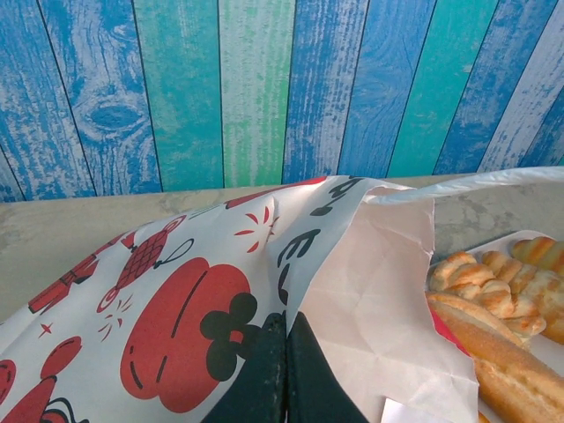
- In three-dimensional space, how far apart are point x=353, y=250 and the paper bag at x=176, y=308 in millimetres? No need to be exact. Tell me briefly.
- Point x=353, y=250 and the paper bag at x=176, y=308 sit about 72 mm from each other.
- What is the Euclidean distance between point x=441, y=70 and point x=65, y=260 in millimetres? No need to be exact. Tell me briefly.
- Taking depth into account, point x=441, y=70 and point x=65, y=260 are 572 mm apart.
- Can you tell how far the paper bag at x=176, y=308 is from the camera in millimetres? No need to be exact. Tell me briefly.
- The range from the camera to the paper bag at x=176, y=308 is 126 mm.
- Is point x=441, y=70 less than 200 mm from the camera?
- no
- Compared with point x=11, y=257, is point x=168, y=183 farther from the camera?
- yes
